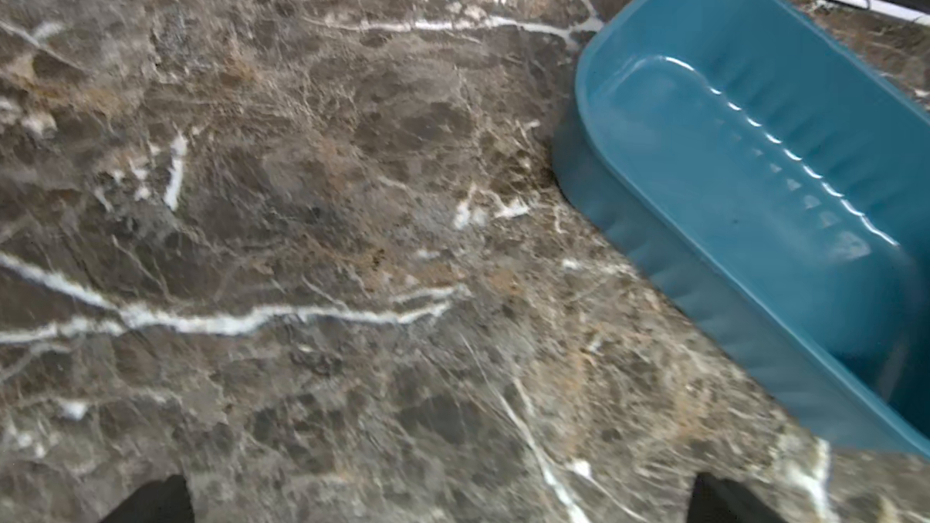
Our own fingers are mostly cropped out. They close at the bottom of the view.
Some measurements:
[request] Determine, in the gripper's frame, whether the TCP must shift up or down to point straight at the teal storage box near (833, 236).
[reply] Down.
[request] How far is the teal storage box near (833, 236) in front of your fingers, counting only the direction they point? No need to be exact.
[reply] 21 cm.
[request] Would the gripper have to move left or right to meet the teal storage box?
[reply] Right.
